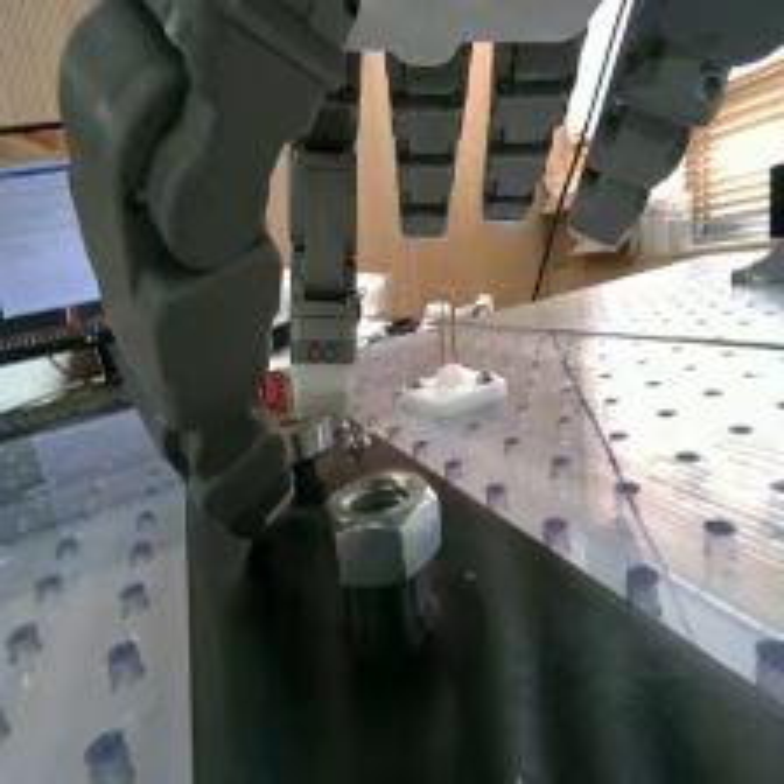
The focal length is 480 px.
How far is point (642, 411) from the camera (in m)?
0.176
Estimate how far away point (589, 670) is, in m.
0.069
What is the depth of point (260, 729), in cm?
7.0
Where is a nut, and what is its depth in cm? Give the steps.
Location: (386, 523)
Edges: (379, 475), (396, 582)
Span in the image = sqrt((396 - 379)^2 + (582 - 475)^2) = 108 px
Actual span: about 1.8 cm
Distance from the camera = focal length * actual span / span in the image = 480 * 1.8 / 108 = 8.0 cm
